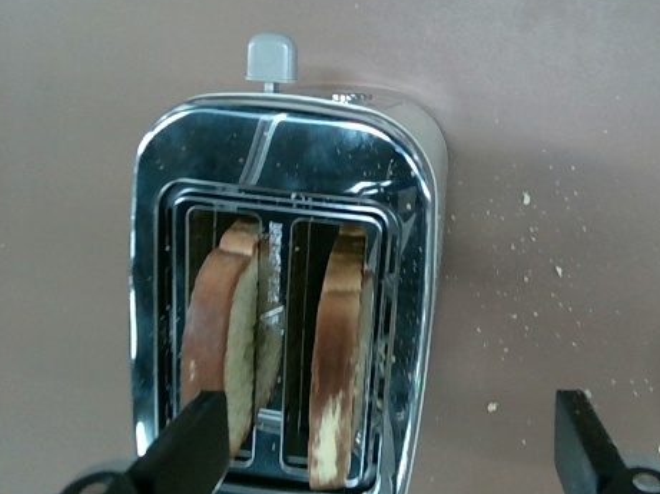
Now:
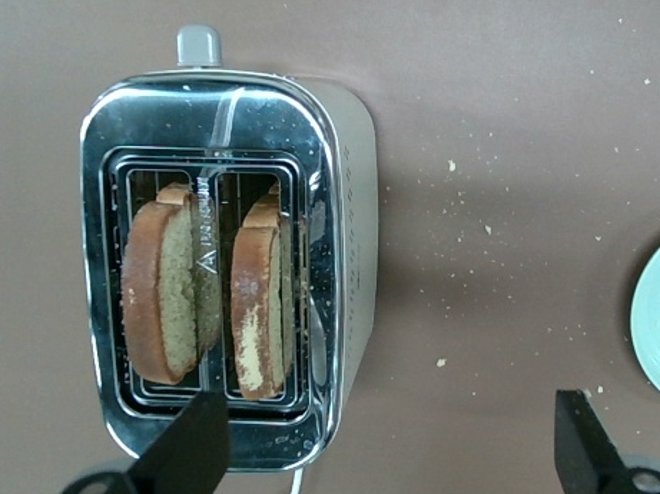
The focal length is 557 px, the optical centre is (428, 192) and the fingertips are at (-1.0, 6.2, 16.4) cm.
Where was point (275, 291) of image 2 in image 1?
[357, 369]
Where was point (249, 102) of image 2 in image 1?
[340, 141]
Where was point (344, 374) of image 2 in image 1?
[415, 448]
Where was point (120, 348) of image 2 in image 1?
[164, 404]
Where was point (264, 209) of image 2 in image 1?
[344, 264]
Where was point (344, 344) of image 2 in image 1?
[418, 415]
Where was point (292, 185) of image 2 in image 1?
[381, 239]
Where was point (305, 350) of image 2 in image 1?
[377, 423]
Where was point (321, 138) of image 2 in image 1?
[422, 190]
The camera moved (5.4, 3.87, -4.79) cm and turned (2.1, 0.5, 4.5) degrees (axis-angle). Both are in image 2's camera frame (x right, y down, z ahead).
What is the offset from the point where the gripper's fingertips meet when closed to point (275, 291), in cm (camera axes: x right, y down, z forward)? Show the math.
Same point in image 1: (357, 369)
Lens distortion: small
Corrected for the turn = (357, 369) rotated by (-2.1, -0.5, -4.5) degrees = (366, 397)
Shift in y = 397 - 291 = 106 px
Pixels from centre = 397 - 192 = 205 px
Depth = (focal length · move down - pixels from centre · move ahead) / shift = (557 · 3.87 - 205 · (-4.79)) / 106 = (2155.59 - (-981.95)) / 106 = 3137.54 / 106 = 29.6 cm
Right of the camera = (x - centre x) · depth / focal length = (275 - 428) · 29.6 / 557 = -8.1 cm
Down from the camera = (y - centre y) · depth / focal length = (291 - 192) · 29.6 / 557 = 5.3 cm
From the fingertips = (right, down, depth) - fingertips = (-8.1, 5.3, 29.6) - (-1.0, 6.2, 16.4) = (-7.1, -0.9, 13.2) cm
Between the fingers? no
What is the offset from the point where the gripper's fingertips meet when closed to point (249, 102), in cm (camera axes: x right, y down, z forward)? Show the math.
Same point in image 1: (340, 141)
Lens distortion: small
Corrected for the turn = (340, 141) rotated by (-2.1, -0.5, -4.5) degrees = (332, 169)
Shift in x = 332 - 249 = 83 px
Pixels from centre = 332 - 428 = -96 px
Depth = (focal length · move right - pixels from centre · move ahead) / shift = (557 · 5.4 - (-96) · (-4.79)) / 83 = (3007.8 - 459.84) / 83 = 2547.96 / 83 = 30.7 cm
Right of the camera = (x - centre x) · depth / focal length = (249 - 428) · 30.7 / 557 = -9.9 cm
Down from the camera = (y - centre y) · depth / focal length = (102 - 192) · 30.7 / 557 = -5.0 cm
From the fingertips = (right, down, depth) - fingertips = (-9.9, -5.0, 30.7) - (-1.0, 6.2, 16.4) = (-8.9, -11.2, 14.3) cm
Between the fingers? no
